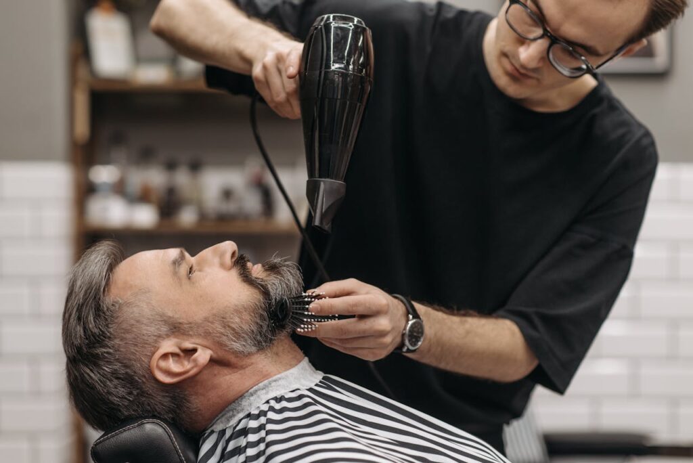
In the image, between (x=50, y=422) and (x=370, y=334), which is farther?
(x=50, y=422)

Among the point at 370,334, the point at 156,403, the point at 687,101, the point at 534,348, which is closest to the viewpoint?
the point at 370,334

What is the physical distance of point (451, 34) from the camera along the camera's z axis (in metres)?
1.52

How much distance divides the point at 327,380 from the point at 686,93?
2.30 metres

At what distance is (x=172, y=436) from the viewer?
1.12 meters

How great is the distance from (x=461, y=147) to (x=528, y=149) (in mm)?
150

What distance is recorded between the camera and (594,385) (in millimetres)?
2961

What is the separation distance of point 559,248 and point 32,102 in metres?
2.29

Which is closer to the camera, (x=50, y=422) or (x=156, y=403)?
(x=156, y=403)

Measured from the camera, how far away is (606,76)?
2926 millimetres

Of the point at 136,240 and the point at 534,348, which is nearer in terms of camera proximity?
the point at 534,348

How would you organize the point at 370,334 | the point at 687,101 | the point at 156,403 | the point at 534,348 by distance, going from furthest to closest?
the point at 687,101 > the point at 534,348 > the point at 156,403 > the point at 370,334

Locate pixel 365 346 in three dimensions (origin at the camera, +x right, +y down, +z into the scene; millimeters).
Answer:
(29, 177, 1086)

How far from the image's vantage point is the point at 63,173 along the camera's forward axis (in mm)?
2945

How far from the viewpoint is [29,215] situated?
2.93 meters

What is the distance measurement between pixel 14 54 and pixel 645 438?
278 cm

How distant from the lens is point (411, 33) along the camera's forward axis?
1481mm

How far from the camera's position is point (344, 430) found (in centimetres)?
117

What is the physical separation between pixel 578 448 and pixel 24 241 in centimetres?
228

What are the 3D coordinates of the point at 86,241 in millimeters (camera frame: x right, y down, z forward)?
(-1159, 44, 3164)

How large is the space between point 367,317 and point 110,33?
243cm

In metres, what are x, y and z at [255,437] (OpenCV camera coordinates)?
(-0.15, 0.34, 1.17)

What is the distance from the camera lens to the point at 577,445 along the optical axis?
227 cm
